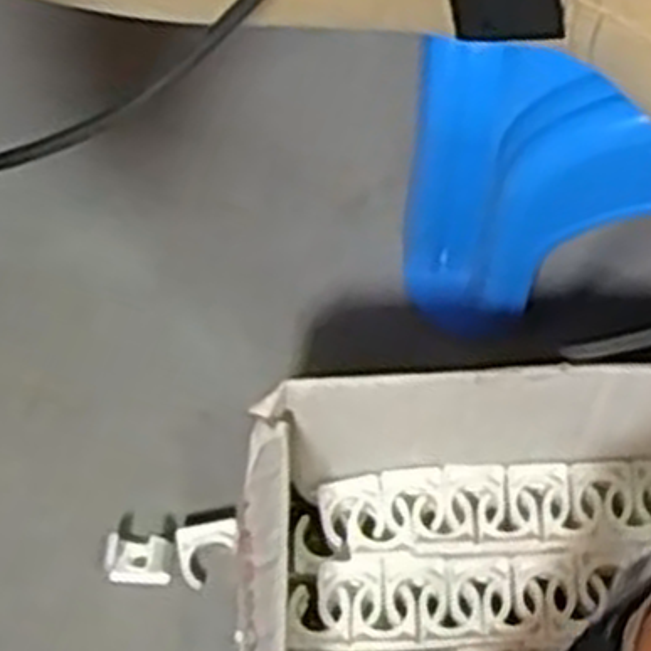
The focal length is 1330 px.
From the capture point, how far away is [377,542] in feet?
1.808

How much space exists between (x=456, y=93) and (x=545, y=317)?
6.27 inches

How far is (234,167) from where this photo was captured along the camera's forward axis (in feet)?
2.161

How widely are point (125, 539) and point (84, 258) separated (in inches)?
5.64

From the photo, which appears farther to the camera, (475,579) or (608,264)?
(608,264)

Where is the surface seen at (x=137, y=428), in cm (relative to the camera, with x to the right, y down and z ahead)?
(-8.4, 4.6, 61.2)

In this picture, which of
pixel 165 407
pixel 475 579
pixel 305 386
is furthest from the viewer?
pixel 165 407

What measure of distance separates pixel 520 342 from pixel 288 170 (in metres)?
0.142

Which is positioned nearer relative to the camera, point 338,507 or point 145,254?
point 338,507

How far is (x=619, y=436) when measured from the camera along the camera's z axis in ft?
1.738

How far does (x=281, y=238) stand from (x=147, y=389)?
0.096 m

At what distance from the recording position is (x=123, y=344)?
0.630 metres

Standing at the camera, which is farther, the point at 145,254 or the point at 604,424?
the point at 145,254

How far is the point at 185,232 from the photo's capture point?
651mm

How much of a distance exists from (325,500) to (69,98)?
0.254 m

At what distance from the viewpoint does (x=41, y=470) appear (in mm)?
607

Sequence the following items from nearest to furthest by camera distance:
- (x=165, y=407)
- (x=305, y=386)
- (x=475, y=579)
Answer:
1. (x=305, y=386)
2. (x=475, y=579)
3. (x=165, y=407)

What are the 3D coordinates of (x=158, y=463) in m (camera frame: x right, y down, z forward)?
(-0.073, 0.061, 0.605)

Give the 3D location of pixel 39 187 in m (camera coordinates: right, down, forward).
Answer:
(-0.136, -0.066, 0.654)

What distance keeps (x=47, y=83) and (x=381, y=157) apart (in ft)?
0.566

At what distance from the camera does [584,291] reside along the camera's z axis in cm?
62.6

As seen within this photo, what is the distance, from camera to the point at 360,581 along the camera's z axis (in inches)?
21.50

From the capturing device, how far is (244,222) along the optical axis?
0.649 metres
